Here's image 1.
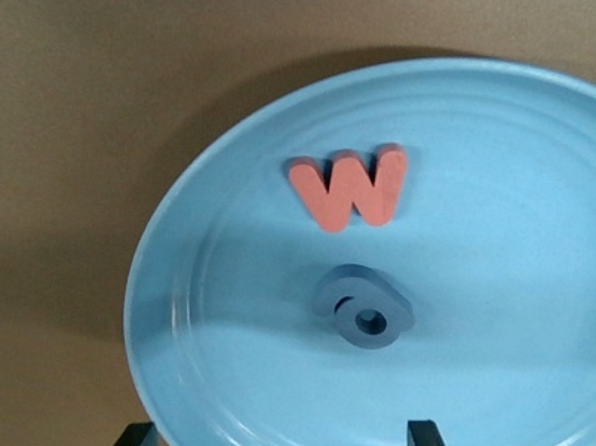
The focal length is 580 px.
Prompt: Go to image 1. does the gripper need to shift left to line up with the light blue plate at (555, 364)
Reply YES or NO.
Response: NO

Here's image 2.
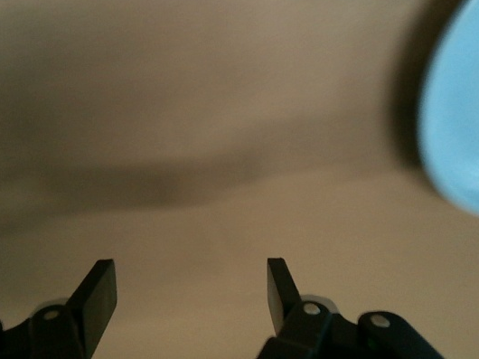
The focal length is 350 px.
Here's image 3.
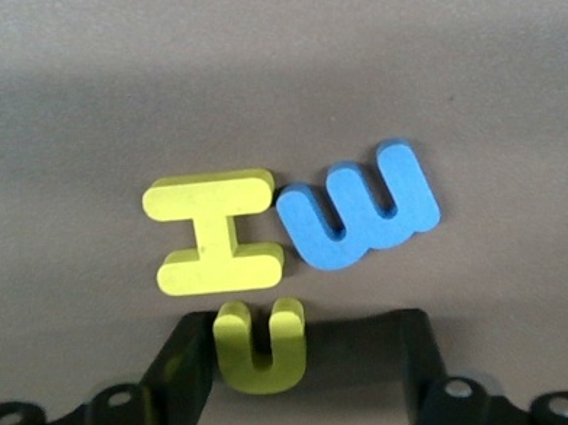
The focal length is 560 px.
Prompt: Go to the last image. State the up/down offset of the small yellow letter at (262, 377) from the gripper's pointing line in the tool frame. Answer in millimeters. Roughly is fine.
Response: 4 mm down relative to the gripper axis.

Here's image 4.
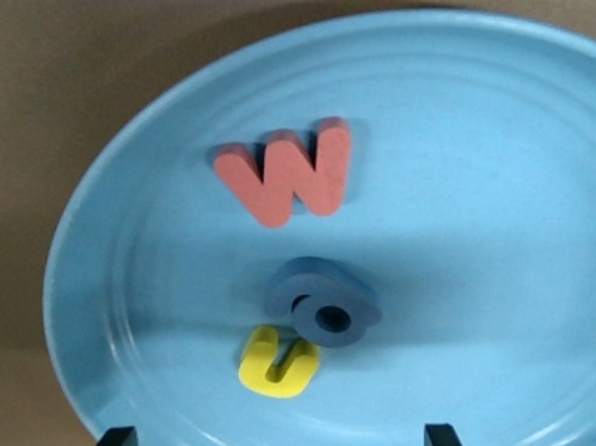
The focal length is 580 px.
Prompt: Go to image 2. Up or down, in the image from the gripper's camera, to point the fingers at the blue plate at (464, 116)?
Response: I'd say up.

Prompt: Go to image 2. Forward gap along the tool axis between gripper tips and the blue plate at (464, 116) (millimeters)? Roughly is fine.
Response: 60 mm forward.

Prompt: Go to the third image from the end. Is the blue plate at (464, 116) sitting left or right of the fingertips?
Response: right

